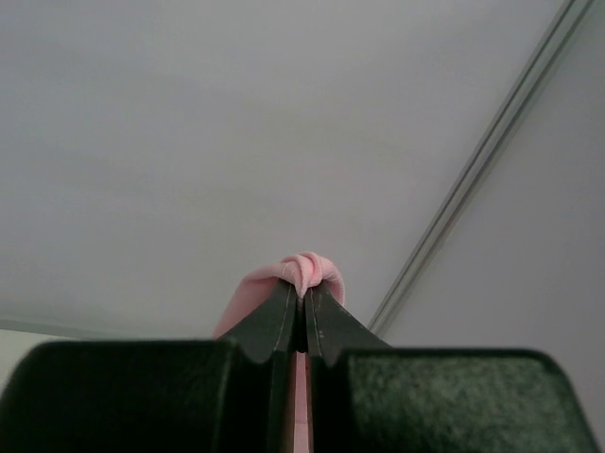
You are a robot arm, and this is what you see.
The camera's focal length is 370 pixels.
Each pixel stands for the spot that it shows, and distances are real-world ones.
Point (280, 220) lies at a distance from point (492, 293) of about 37cm.
Relative to the camera, point (362, 189) is deeper than point (492, 293) by 11cm.
Of point (404, 272) and point (186, 98), the one in front from the camera's view is point (186, 98).
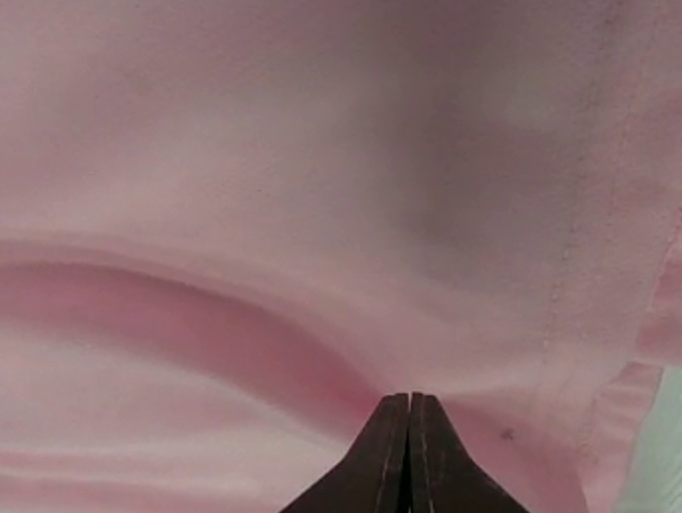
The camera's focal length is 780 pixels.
Point (505, 72) lies at a distance from point (102, 306) of about 11cm.
Relative to the camera, point (605, 506) is deeper than point (373, 52) by 12cm.
Of point (493, 354) and point (250, 52), the one in front from the camera's view is point (250, 52).
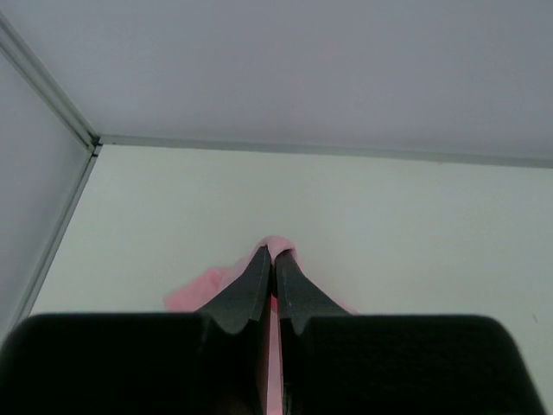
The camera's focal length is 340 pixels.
Point (283, 163) lies at a distance from point (403, 302) of about 33cm.
Relative to the camera, point (283, 163) is deeper than point (438, 33) by 20cm.
Of point (403, 302) and point (301, 276), the one in front from the camera's view is point (301, 276).
